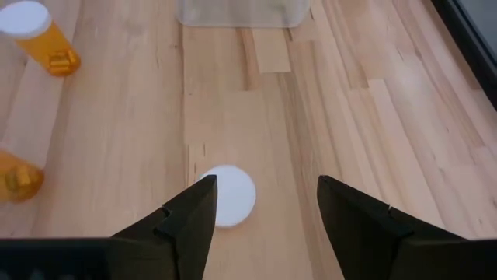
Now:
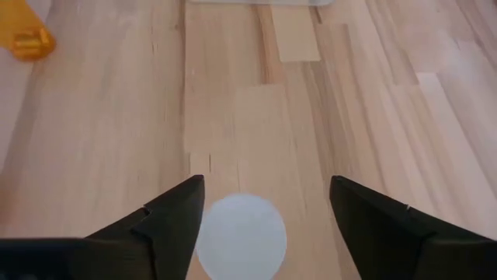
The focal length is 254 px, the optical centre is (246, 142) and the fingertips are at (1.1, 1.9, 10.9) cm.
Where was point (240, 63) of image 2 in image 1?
[227, 74]
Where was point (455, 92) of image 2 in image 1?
[397, 94]
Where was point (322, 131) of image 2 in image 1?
[292, 128]
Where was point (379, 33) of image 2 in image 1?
[339, 47]
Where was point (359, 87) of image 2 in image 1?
[322, 92]
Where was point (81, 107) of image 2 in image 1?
[102, 112]
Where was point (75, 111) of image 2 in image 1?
[98, 115]
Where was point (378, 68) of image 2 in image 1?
[337, 76]
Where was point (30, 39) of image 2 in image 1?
[62, 59]
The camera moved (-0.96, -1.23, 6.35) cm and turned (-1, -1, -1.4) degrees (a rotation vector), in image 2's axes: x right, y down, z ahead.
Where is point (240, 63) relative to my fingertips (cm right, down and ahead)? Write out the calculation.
In image 1: (227, 74)
Lens distortion: small
With the camera's turn undone = (227, 74) rotated by (1, 1, 1.4) degrees = (233, 69)
Parallax in x = 233 - 240 = -7 px, too small to triangulate
Estimated depth: about 24.5 cm
Right of the camera = (x - centre x) * depth / focal length = (240 - 246) * 24.5 / 254 = -0.6 cm
Down from the camera = (y - centre y) * depth / focal length = (63 - 142) * 24.5 / 254 = -7.6 cm
From the fingertips = (right, down, depth) - fingertips = (-0.6, -7.6, 24.5) - (1.1, 1.9, 10.9) = (-1.7, -9.5, 13.6) cm
Is that point where the fingertips would close? no
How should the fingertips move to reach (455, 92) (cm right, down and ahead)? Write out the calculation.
In image 1: (397, 94)
Lens distortion: small
With the camera's turn undone = (397, 94) rotated by (1, 1, 1.4) degrees = (405, 93)
Parallax in x = 405 - 455 = -50 px
Pixels from centre = 405 - 246 = 159 px
Depth = (focal length * move right - pixels from centre * move ahead) / parallax = (254 * (-0.96) - 159 * 6.35) / (-50) = (-243.84 - 1009.65) / (-50) = -1253.49 / (-50) = 25.1 cm
Right of the camera: about 20.9 cm
Down from the camera: about -5.0 cm
From the fingertips = (right, down, depth) - fingertips = (20.9, -5.0, 25.1) - (1.1, 1.9, 10.9) = (19.8, -6.9, 14.2) cm
Is that point where the fingertips would close? no
